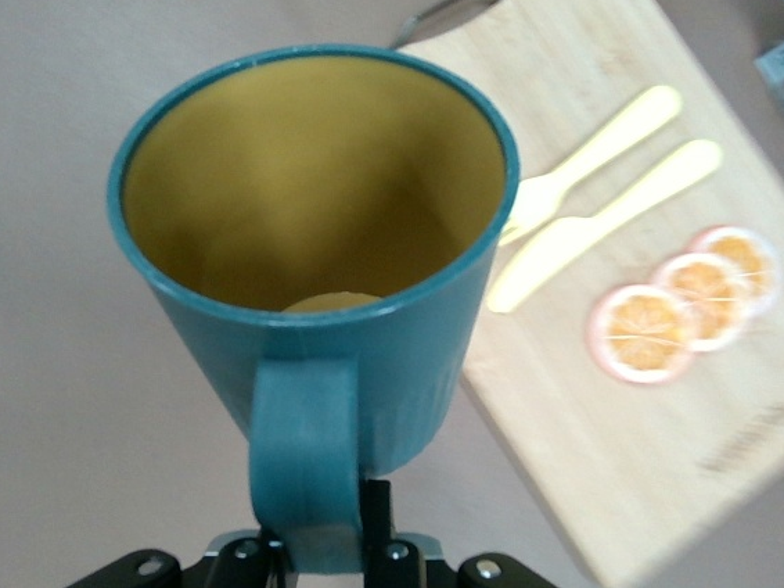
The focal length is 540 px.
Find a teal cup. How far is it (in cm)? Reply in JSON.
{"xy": [309, 201], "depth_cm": 16.1}
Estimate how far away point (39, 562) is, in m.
0.275
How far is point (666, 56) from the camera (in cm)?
34.1
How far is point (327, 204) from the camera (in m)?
0.162
